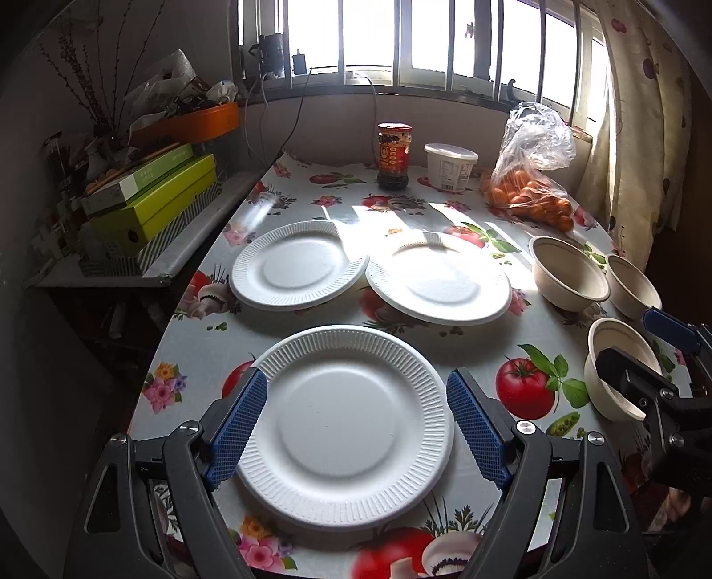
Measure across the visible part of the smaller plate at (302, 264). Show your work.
Real span ≈ 16.9 cm
Edge pixels: (231, 288), (363, 244)
Span in the image = √((363 − 231)² + (288 − 244)²) = 139 px
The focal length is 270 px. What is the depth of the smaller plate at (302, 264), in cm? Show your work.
Distance = focal length × real span ÷ span in the image = 270 × 16.9 ÷ 139 = 32.8 cm
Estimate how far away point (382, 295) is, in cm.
27.1
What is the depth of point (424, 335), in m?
0.26
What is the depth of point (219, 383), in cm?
22.3
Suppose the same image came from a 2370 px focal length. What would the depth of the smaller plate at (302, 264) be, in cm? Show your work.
Distance = focal length × real span ÷ span in the image = 2370 × 16.9 ÷ 139 = 288.2 cm
